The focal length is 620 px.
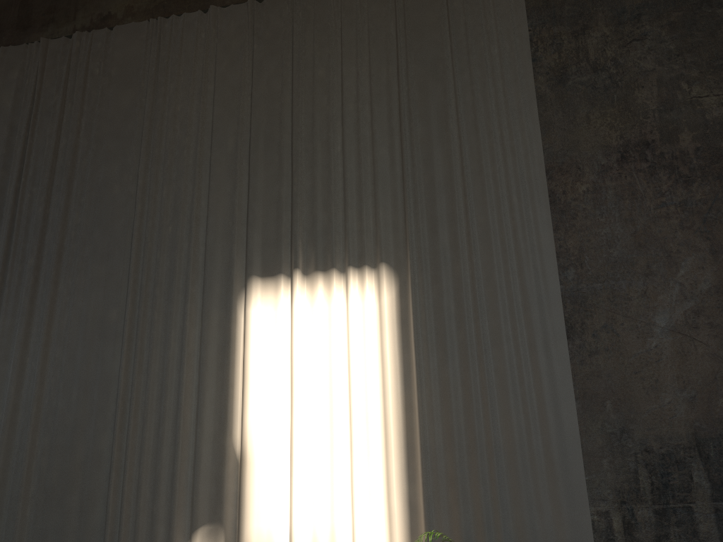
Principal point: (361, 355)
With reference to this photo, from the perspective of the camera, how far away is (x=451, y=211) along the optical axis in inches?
284

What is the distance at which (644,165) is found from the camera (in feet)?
23.3

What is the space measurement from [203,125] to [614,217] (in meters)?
5.34

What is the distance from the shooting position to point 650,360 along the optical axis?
255 inches

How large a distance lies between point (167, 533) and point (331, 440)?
2.07 metres

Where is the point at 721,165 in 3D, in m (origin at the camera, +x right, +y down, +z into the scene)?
(4.01, -2.11, 6.91)

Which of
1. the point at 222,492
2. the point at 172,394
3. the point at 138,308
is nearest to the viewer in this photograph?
the point at 222,492

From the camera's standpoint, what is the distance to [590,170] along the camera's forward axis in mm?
7197

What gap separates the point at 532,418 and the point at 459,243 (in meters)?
2.13

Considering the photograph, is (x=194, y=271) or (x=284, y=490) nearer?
(x=284, y=490)

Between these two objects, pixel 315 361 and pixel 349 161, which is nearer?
pixel 315 361

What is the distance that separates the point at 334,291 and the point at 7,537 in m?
4.71

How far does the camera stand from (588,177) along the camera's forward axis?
7178 millimetres

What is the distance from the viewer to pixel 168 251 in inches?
308

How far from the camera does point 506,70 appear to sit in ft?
24.9

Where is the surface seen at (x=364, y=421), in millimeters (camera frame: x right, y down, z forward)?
(34, 723, 6711)

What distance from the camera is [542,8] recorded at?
7.94 metres

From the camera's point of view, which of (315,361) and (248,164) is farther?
(248,164)

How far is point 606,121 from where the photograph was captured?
733 cm

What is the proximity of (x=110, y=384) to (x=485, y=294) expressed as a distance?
14.9 feet

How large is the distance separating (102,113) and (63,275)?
2428 mm

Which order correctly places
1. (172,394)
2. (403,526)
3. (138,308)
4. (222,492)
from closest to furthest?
(403,526), (222,492), (172,394), (138,308)

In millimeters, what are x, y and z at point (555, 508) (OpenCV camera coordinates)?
(1907, 1512, 6107)
